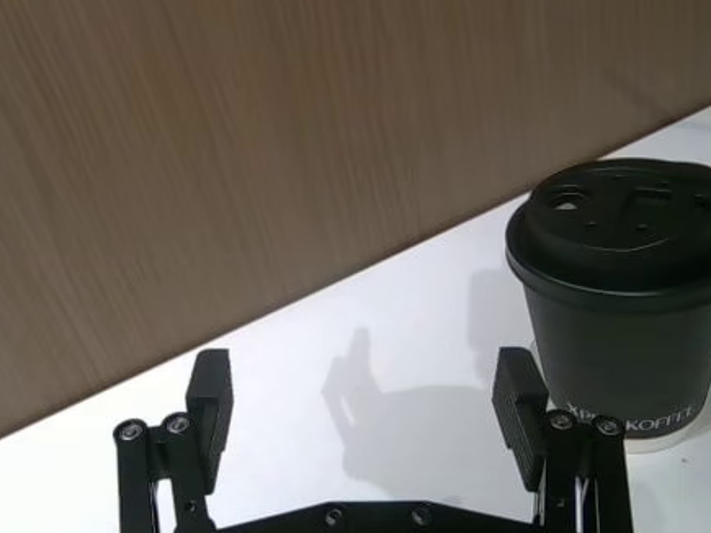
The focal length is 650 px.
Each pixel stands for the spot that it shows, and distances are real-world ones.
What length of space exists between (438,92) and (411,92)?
0.071 ft

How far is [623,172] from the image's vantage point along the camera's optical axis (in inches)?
10.24

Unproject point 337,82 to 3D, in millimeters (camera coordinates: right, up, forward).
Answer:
(-11, 108, 373)

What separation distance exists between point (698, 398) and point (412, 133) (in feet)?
0.75

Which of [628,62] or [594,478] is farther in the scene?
[628,62]

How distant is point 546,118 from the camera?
46.6cm

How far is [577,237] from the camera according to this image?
0.23 m

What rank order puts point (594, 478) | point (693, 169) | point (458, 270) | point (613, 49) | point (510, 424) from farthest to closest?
point (613, 49) > point (458, 270) > point (693, 169) > point (510, 424) > point (594, 478)

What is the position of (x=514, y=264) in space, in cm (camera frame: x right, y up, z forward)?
(6.0, 0.1, 24.5)

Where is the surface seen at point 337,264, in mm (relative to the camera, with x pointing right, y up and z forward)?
(-12, 2, 431)

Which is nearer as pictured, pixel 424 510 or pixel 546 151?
pixel 424 510

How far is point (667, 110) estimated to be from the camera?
1.730ft

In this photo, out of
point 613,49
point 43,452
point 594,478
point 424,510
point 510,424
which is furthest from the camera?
point 613,49

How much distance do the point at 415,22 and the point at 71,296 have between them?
255mm

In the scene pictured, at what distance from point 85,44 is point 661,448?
31.6 centimetres

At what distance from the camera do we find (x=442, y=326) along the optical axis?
37.2cm

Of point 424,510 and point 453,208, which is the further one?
point 453,208

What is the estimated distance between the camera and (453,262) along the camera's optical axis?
0.42 metres

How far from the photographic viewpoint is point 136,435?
150mm

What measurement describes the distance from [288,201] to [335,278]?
69 millimetres

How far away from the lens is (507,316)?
0.37 meters

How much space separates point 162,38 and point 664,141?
1.269ft

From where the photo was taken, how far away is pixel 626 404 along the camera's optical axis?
0.26 meters
